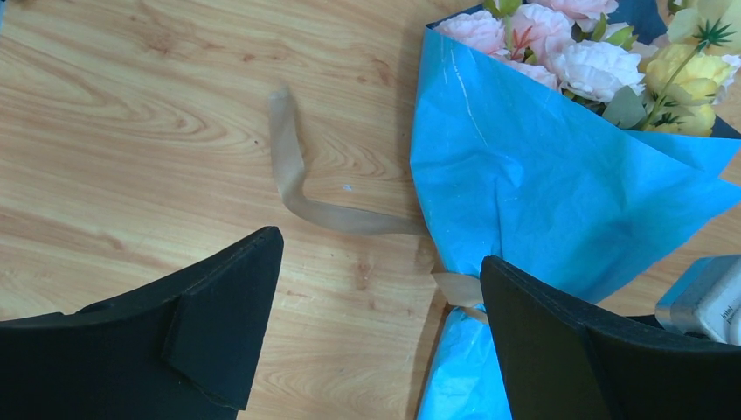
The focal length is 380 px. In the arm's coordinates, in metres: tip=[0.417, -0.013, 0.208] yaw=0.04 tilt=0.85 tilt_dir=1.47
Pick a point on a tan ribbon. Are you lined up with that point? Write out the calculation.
Tan ribbon: pixel (343, 219)
Where the gripper would land if lowered vertically: (343, 225)
Offset right in the image ≈ -0.001 m
Offset up in the image ≈ 0.006 m
Image right, in the arm's axes = (cos(yaw), sin(yaw)) = (cos(0.04), sin(0.04)) = (0.999, 0.040)
Image up, in the arm's axes = (-sin(yaw), cos(yaw)) = (-0.040, 0.999)
Move = offset right × image right + offset up × image up = -0.001 × (0.999, 0.040) + 0.006 × (-0.040, 0.999) = (-0.001, 0.006) m
New position = tip + move = (0.417, -0.013) + (-0.001, 0.006) = (0.416, -0.007) m
Distance to move = √((-0.001)² + 0.006²) = 0.006 m
Lined up (within 0.02 m)? 0.006 < 0.02, so yes
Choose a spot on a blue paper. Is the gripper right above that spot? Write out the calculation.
Blue paper: pixel (572, 196)
Where the gripper would land if lowered vertically: (343, 225)
Offset right in the image ≈ 0.144 m
Offset up in the image ≈ 0.028 m
Image right, in the arm's axes = (cos(yaw), sin(yaw)) = (cos(0.04), sin(0.04)) = (0.999, 0.040)
Image up, in the arm's axes = (-sin(yaw), cos(yaw)) = (-0.040, 0.999)
Move = offset right × image right + offset up × image up = 0.144 × (0.999, 0.040) + 0.028 × (-0.040, 0.999) = (0.143, 0.034) m
New position = tip + move = (0.417, -0.013) + (0.143, 0.034) = (0.560, 0.021) m
Distance to move = √(0.143² + 0.034²) = 0.147 m
Lined up (within 0.02 m)? 0.147 ≥ 0.02, so no
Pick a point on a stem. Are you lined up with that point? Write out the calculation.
Stem: pixel (662, 94)
Where the gripper would land if lowered vertically: (343, 225)
Offset right in the image ≈ 0.218 m
Offset up in the image ≈ 0.103 m
Image right, in the arm's axes = (cos(yaw), sin(yaw)) = (cos(0.04), sin(0.04)) = (0.999, 0.040)
Image up, in the arm's axes = (-sin(yaw), cos(yaw)) = (-0.040, 0.999)
Move = offset right × image right + offset up × image up = 0.218 × (0.999, 0.040) + 0.103 × (-0.040, 0.999) = (0.214, 0.112) m
New position = tip + move = (0.417, -0.013) + (0.214, 0.112) = (0.631, 0.099) m
Distance to move = √(0.214² + 0.112²) = 0.242 m
Lined up (within 0.02 m)? 0.242 ≥ 0.02, so no
